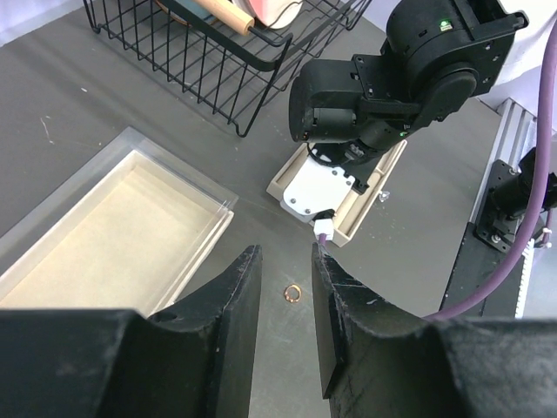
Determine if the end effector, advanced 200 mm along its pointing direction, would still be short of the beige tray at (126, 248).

Nope.

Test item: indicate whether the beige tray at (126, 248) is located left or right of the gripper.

left

